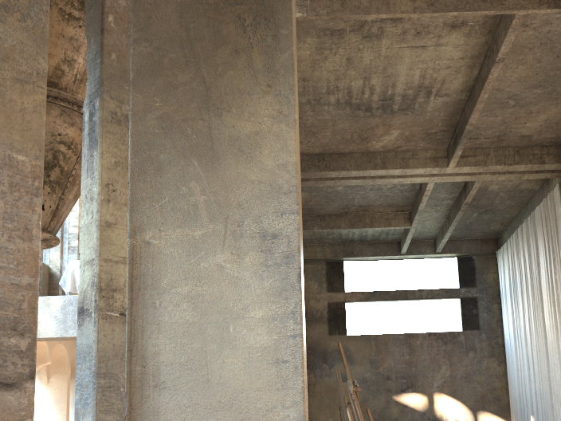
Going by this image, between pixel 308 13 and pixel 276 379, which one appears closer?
pixel 276 379

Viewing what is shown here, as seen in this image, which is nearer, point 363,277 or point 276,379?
point 276,379

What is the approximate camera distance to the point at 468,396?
26.6 meters

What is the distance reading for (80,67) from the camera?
7.38m

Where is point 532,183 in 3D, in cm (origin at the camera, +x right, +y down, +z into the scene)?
(812, -88, 2240)

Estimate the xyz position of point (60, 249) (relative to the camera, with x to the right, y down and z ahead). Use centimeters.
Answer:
(-439, 80, 1442)

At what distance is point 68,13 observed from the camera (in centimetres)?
722

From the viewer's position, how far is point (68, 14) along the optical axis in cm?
722

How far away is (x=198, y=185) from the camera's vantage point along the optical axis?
15.2 feet

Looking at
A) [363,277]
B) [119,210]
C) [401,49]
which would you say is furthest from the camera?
[363,277]

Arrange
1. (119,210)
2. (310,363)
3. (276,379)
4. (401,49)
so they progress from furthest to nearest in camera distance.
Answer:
(310,363), (401,49), (119,210), (276,379)

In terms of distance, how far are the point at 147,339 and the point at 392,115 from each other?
14.3 metres

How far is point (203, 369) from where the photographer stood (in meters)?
4.24

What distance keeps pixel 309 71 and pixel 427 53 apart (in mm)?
2546

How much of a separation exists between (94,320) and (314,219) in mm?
19731

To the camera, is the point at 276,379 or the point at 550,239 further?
the point at 550,239

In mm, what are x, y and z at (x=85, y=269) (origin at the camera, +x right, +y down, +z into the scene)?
(-1567, 479, 5759)

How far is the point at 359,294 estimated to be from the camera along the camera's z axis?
28.2 metres

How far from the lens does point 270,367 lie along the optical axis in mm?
4217

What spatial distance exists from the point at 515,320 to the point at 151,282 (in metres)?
22.7

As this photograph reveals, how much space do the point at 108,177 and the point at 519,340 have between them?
21579mm

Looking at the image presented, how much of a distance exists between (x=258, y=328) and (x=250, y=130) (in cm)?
131

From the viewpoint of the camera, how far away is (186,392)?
420 centimetres
